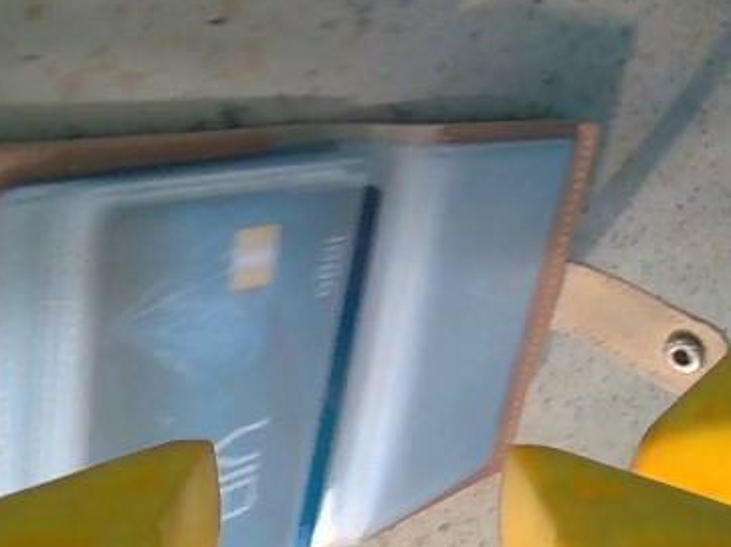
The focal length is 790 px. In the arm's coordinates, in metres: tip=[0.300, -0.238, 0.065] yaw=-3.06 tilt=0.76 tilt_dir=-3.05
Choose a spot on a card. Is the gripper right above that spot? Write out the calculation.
Card: pixel (217, 360)
Spot straight below the gripper: (173, 333)
Offset right in the image ≈ 0.006 m
Offset up in the image ≈ -0.009 m
Image right, in the arm's axes = (cos(yaw), sin(yaw)) = (cos(-3.06), sin(-3.06)) = (-0.997, -0.082)
Image up, in the arm's axes = (-sin(yaw), cos(yaw)) = (0.082, -0.997)
Move = offset right × image right + offset up × image up = 0.006 × (-0.997, -0.082) + (-0.009) × (0.082, -0.997) = (-0.007, 0.008) m
Target = tip + move = (0.300, -0.238) + (-0.007, 0.008) = (0.293, -0.230) m
Distance to move = √((-0.007)² + 0.008²) = 0.011 m
Lined up (within 0.02 m)? 0.011 < 0.02, so yes
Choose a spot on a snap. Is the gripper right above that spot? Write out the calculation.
Snap: pixel (641, 325)
Spot straight below the gripper: (173, 333)
Offset right in the image ≈ 0.127 m
Offset up in the image ≈ -0.053 m
Image right, in the arm's axes = (cos(yaw), sin(yaw)) = (cos(-3.06), sin(-3.06)) = (-0.997, -0.082)
Image up, in the arm's axes = (-sin(yaw), cos(yaw)) = (0.082, -0.997)
Move = offset right × image right + offset up × image up = 0.127 × (-0.997, -0.082) + (-0.053) × (0.082, -0.997) = (-0.131, 0.042) m
Target = tip + move = (0.300, -0.238) + (-0.131, 0.042) = (0.169, -0.196) m
Distance to move = √((-0.131)² + 0.042²) = 0.138 m
Lined up (within 0.02 m)? 0.138 ≥ 0.02, so no
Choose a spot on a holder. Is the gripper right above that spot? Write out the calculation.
Holder: pixel (459, 299)
Spot straight below the gripper: (173, 333)
Offset right in the image ≈ 0.069 m
Offset up in the image ≈ -0.026 m, after correcting for the viewing angle (in raw pixels, the point is above the landing spot)
Image right, in the arm's axes = (cos(yaw), sin(yaw)) = (cos(-3.06), sin(-3.06)) = (-0.997, -0.082)
Image up, in the arm's axes = (-sin(yaw), cos(yaw)) = (0.082, -0.997)
Move = offset right × image right + offset up × image up = 0.069 × (-0.997, -0.082) + (-0.026) × (0.082, -0.997) = (-0.071, 0.020) m
Target = tip + move = (0.300, -0.238) + (-0.071, 0.020) = (0.229, -0.218) m
Distance to move = √((-0.071)² + 0.020²) = 0.074 m
Lined up (within 0.02 m)? 0.074 ≥ 0.02, so no
